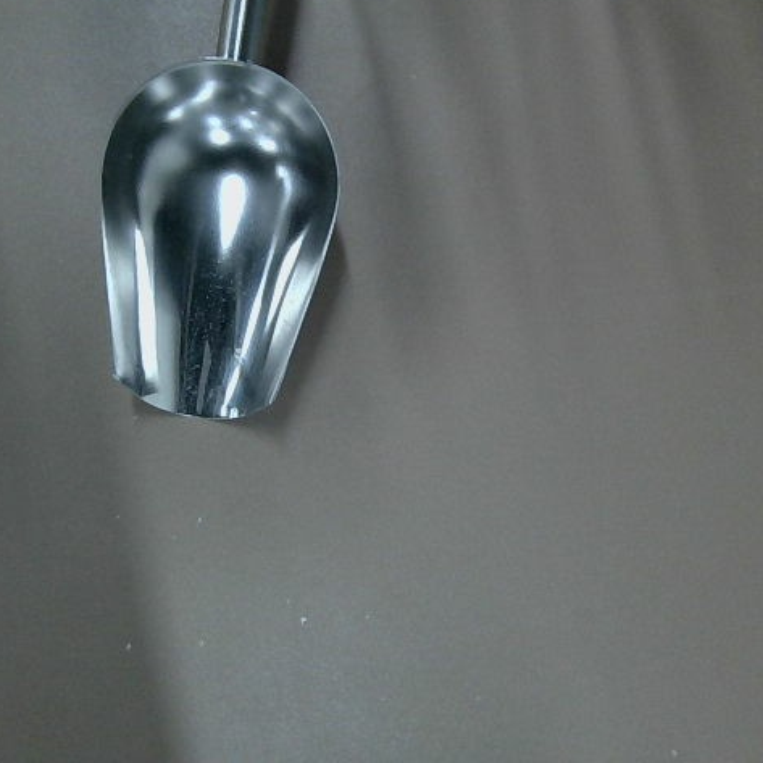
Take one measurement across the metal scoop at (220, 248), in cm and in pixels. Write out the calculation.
Physical span ~ 15.6 cm
Opposite edges: (220, 36), (220, 416)
Apparent span = 416 - 36 = 380 px
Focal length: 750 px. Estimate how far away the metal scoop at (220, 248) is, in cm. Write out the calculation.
Depth = focal length * physical span / apparent span = 750 * 15.6 / 380 = 30.8 cm
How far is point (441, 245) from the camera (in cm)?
34.5
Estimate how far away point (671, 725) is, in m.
0.345
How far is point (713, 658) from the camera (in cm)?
34.8
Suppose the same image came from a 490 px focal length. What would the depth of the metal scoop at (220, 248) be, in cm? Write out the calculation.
Depth = focal length * physical span / apparent span = 490 * 15.6 / 380 = 20.1 cm
